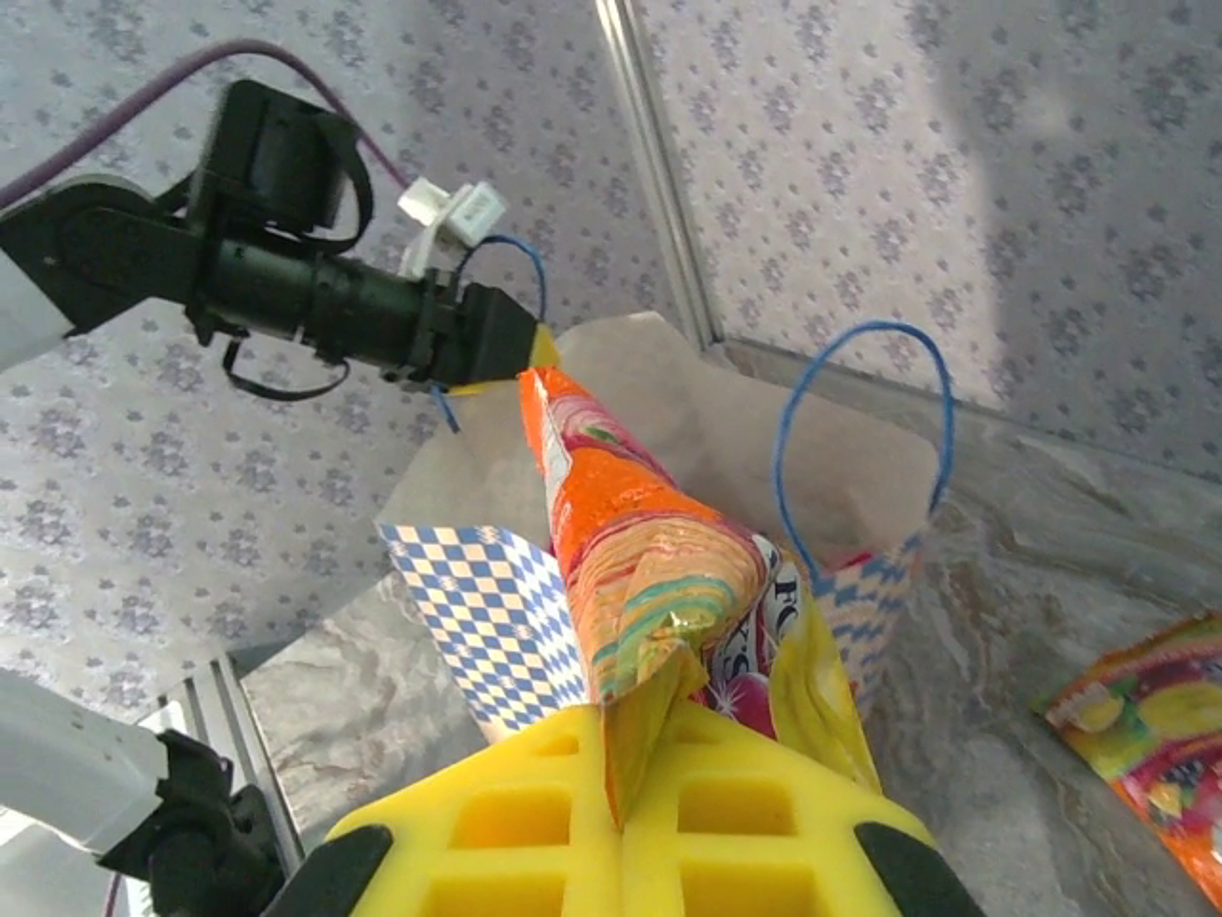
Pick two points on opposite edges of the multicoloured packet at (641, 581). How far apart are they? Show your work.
Real size ~ 2.6 cm
Edges: (570, 598), (760, 555)
Size in pixels = sqrt((760 - 570)**2 + (598 - 555)**2) = 195 px
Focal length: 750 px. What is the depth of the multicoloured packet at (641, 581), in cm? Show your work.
Distance = focal length * real size / size in pixels = 750 * 2.6 / 195 = 10.0 cm
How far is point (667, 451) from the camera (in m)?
0.587
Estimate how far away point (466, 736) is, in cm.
62.7
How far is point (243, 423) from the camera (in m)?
0.756
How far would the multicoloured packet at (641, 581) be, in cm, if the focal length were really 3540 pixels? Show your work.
Distance = focal length * real size / size in pixels = 3540 * 2.6 / 195 = 47.2 cm
